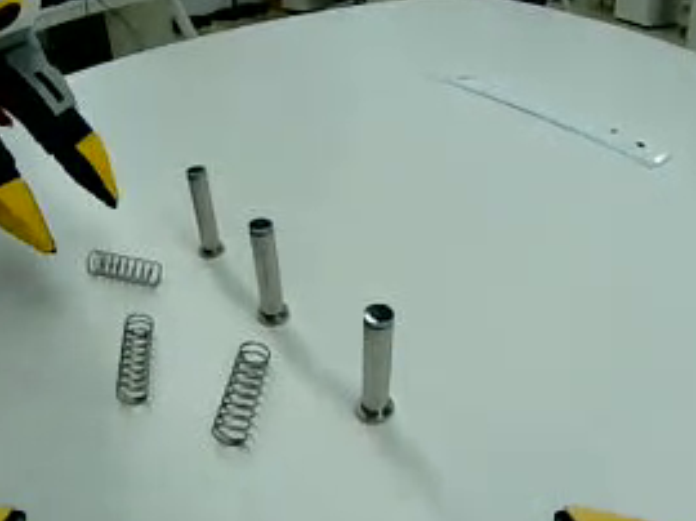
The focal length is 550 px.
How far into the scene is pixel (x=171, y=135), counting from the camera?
The camera is 51.3 cm from pixel (x=171, y=135).
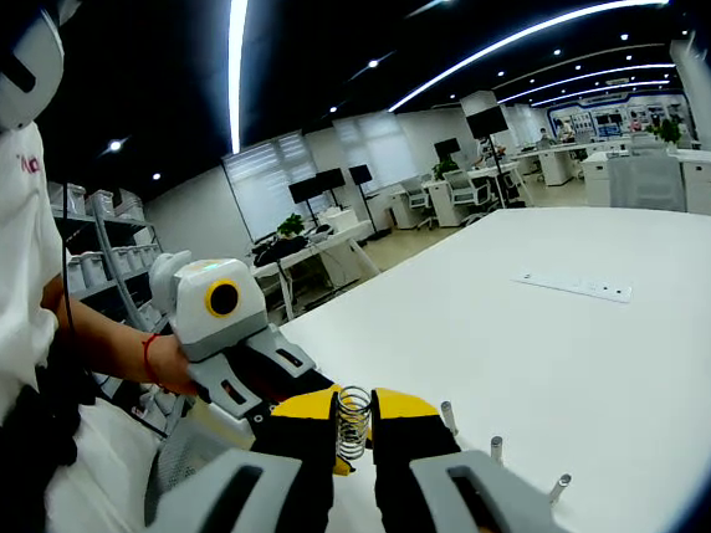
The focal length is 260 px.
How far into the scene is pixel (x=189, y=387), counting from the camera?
The camera is 18.8 cm from pixel (x=189, y=387).
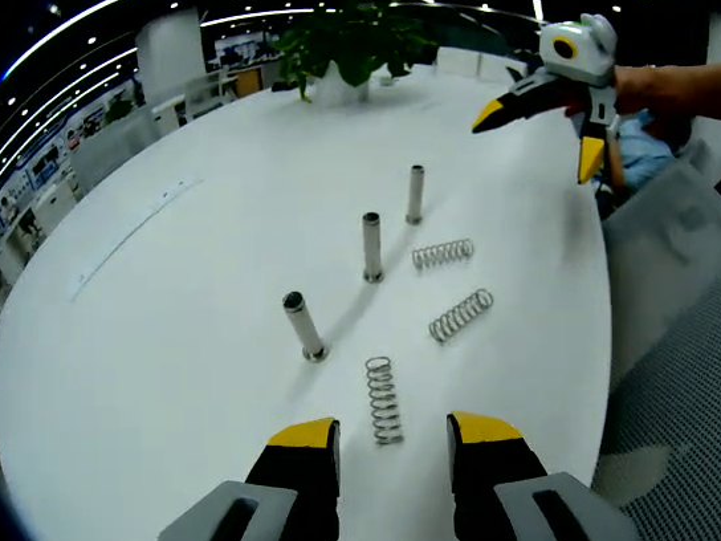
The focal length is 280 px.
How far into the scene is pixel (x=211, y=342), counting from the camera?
The camera is 19.3 cm from pixel (x=211, y=342).
